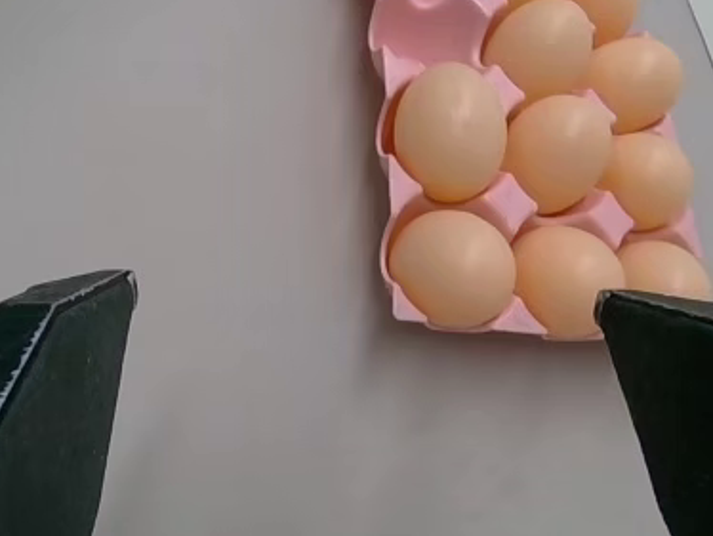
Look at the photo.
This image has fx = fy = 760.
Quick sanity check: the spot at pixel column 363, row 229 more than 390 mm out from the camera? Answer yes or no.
no
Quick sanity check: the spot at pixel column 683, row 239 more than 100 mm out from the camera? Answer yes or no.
yes
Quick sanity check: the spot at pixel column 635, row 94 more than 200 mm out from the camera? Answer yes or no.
yes
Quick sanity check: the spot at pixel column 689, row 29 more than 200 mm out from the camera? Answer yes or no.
yes
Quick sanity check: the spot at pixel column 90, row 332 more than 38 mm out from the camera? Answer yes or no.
yes
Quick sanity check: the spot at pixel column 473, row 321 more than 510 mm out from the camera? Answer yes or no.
no
